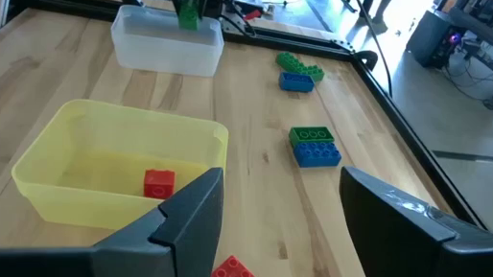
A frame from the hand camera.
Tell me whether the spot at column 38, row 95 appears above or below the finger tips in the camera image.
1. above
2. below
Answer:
1
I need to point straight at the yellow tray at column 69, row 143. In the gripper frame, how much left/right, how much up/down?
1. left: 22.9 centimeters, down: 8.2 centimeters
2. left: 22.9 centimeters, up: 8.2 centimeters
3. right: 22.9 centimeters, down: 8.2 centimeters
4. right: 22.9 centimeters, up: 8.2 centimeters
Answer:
1
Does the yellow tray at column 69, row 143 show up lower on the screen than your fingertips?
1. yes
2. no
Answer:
2
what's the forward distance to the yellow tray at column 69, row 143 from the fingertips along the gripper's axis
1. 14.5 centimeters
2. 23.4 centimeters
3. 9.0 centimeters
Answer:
2
